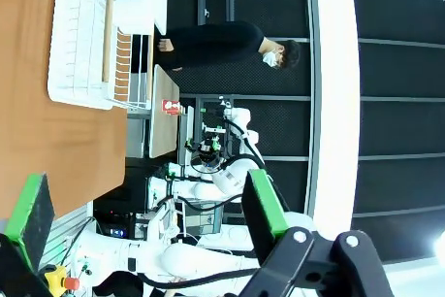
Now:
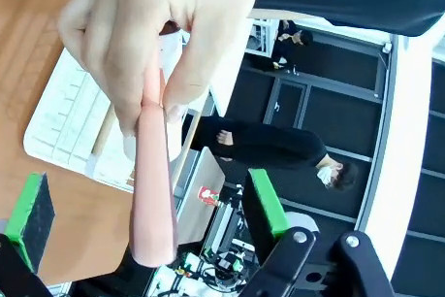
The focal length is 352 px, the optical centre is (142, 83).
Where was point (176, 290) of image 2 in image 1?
[171, 195]
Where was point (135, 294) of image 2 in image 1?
[138, 210]
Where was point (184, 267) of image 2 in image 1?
[170, 175]
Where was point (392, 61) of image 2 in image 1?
out of view
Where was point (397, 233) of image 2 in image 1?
[352, 101]
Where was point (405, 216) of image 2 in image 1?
[356, 85]
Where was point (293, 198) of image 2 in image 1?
[246, 90]
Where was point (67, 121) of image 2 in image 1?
[76, 67]
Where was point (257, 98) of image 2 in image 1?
[186, 9]
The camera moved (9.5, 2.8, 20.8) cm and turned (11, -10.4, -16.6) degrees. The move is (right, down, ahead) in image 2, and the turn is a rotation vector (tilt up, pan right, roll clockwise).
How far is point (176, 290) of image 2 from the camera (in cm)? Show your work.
Match in image 1: (171, 195)
Lens distortion: too large to triangulate
Estimated depth ≈ 174.8 cm
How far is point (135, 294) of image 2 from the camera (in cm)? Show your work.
Match in image 1: (138, 210)
Lens distortion: too large to triangulate
Estimated depth ≈ 167.4 cm
